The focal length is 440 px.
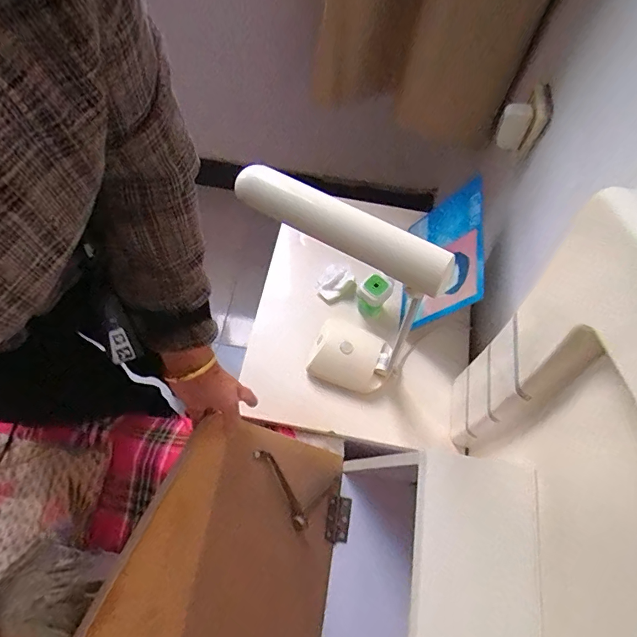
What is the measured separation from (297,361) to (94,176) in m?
0.599

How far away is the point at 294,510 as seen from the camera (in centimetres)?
58.8

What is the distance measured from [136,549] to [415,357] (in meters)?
0.509

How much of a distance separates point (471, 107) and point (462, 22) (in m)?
0.129

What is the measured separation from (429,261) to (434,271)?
1.1cm

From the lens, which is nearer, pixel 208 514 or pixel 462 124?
pixel 208 514

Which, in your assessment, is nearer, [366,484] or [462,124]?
[366,484]

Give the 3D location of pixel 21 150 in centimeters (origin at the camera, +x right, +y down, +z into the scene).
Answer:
(-13.3, -7.5, 19.6)

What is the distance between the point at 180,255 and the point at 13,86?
226mm

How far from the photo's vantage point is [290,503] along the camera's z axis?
0.588 m

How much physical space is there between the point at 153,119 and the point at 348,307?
526 mm

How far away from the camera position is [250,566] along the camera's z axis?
22.58 inches

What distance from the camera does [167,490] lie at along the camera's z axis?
47.7 cm

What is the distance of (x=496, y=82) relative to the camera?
26.71 inches

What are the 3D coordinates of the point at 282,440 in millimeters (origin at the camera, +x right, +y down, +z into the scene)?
(-49, 169, 603)

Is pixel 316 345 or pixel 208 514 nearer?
pixel 208 514

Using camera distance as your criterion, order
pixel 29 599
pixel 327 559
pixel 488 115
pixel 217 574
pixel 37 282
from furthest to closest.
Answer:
pixel 488 115
pixel 327 559
pixel 217 574
pixel 29 599
pixel 37 282

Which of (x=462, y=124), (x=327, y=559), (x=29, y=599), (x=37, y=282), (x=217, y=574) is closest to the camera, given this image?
(x=37, y=282)

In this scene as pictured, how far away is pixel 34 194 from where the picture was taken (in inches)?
8.36

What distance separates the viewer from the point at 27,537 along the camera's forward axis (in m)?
0.644

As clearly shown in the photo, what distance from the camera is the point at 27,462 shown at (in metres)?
0.672

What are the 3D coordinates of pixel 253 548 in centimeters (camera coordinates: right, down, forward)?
(-8.6, 30.4, 57.7)

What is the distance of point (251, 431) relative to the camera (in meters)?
0.583
